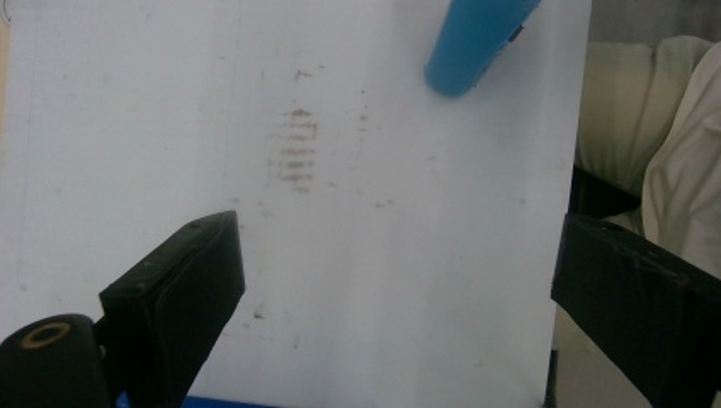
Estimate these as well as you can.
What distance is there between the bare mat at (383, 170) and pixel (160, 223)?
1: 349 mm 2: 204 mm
2
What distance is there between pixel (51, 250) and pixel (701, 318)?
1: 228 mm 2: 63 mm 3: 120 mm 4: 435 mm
4
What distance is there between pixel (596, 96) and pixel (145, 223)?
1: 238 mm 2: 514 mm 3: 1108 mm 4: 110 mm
2
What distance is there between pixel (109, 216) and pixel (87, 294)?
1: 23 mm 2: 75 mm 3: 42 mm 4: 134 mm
2
